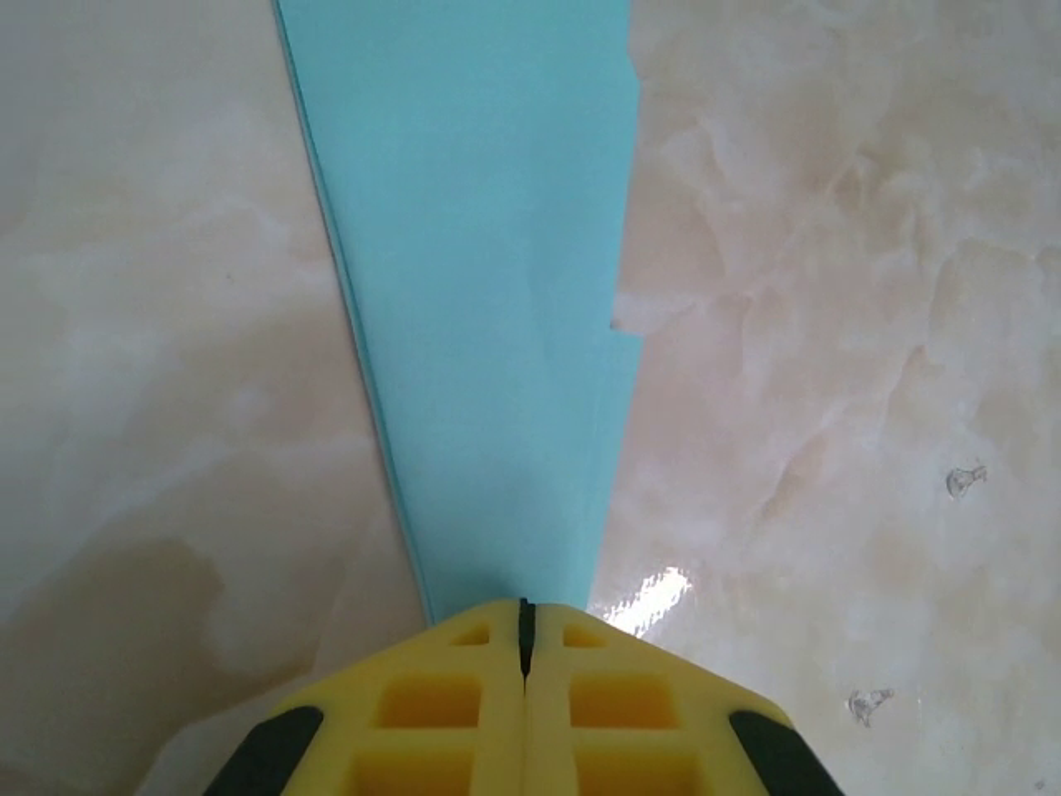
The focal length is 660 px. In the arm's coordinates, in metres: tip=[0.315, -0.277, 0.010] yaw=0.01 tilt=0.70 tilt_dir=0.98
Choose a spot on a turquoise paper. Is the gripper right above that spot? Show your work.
Turquoise paper: pixel (469, 125)
Spot straight below the gripper: (516, 636)
Error right in the image ≈ -0.009 m
Error up in the image ≈ 0.076 m
Image right, in the arm's axes = (cos(yaw), sin(yaw)) = (cos(0.01), sin(0.01)) = (1.000, 0.010)
Image up, in the arm's axes = (-sin(yaw), cos(yaw)) = (-0.010, 1.000)
Move = error right * image right + error up * image up = -0.009 * (1.000, 0.010) + 0.076 * (-0.010, 1.000) = (-0.010, 0.076) m
New position = tip + move = (0.315, -0.277) + (-0.010, 0.076) = (0.305, -0.201) m
Distance to move = sqrt((-0.010)^2 + 0.076^2) = 0.077 m
Lined up (within 0.02 m)? 0.077 >= 0.02, so no
